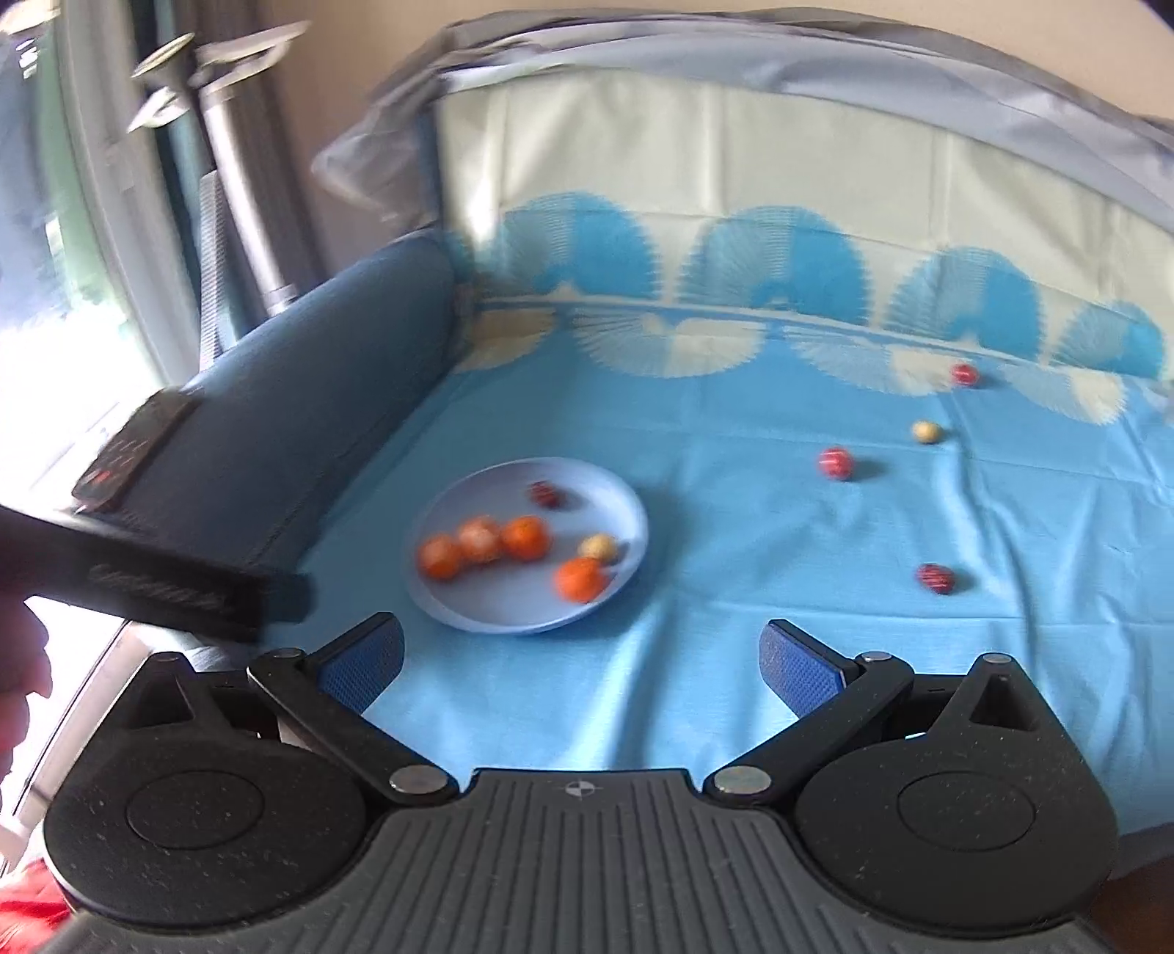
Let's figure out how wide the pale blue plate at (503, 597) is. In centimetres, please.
Roughly 19.6 centimetres.
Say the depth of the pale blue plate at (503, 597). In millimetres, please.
Roughly 414 millimetres from the viewpoint.
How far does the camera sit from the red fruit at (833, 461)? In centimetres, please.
About 47.3 centimetres from the camera.
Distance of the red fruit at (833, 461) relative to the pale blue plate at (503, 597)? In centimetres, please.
Estimated: 31.8 centimetres.
